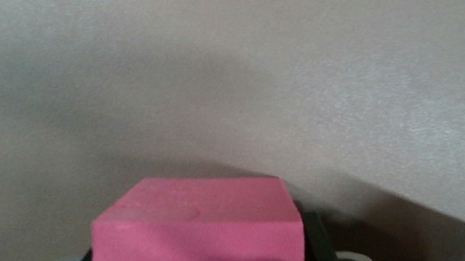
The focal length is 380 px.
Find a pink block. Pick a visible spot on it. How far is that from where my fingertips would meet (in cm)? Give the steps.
Where the fingertips would meet: pixel (216, 225), depth ≈ 16.4 cm
Pink block: pixel (187, 249), depth ≈ 10.4 cm
Forward = object depth − fingertip depth = 10.4 − 16.4 = -6.0 cm
Right of the fingertips ≈ -0.4 cm
Down from the fingertips ≈ -1.5 cm
Total distance = √(forward² + right² + down²) = √((-6.0)² + (-0.4)² + (-1.5)²) = 6.2 cm
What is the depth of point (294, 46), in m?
0.16
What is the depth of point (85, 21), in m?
0.16
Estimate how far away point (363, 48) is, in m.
0.16
